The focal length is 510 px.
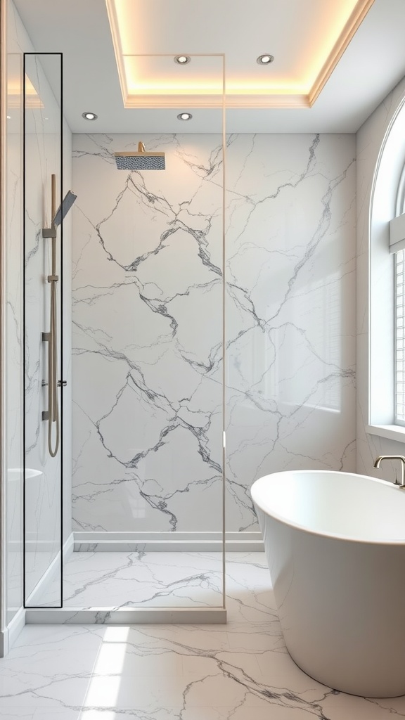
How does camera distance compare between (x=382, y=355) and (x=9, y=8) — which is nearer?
(x=9, y=8)

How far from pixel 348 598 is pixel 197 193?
1.91m

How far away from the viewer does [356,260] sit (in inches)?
140

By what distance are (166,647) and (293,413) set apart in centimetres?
175

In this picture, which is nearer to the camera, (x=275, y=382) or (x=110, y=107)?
(x=110, y=107)

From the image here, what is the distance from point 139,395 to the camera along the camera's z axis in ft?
8.36

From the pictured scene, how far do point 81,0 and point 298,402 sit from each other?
2.58m

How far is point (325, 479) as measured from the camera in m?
2.81

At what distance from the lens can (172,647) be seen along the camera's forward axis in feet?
7.45

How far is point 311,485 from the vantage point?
281cm

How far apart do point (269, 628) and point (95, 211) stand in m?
2.20

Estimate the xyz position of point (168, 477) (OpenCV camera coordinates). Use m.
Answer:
(-0.17, 0.60, 2.58)

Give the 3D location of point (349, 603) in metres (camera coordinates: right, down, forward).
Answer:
(0.52, 0.86, 1.78)

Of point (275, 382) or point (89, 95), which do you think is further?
point (275, 382)

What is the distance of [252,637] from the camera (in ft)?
7.76

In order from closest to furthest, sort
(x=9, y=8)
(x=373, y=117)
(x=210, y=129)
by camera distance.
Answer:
(x=9, y=8)
(x=210, y=129)
(x=373, y=117)

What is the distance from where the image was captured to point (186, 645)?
7.50ft

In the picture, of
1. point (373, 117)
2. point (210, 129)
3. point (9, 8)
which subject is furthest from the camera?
point (373, 117)

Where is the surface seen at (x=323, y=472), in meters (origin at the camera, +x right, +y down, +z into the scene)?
(0.68, 0.63, 2.84)

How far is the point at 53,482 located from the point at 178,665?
0.99 meters

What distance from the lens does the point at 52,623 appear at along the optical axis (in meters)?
2.45

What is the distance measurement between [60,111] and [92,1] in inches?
19.5

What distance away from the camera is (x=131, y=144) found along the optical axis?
249 centimetres
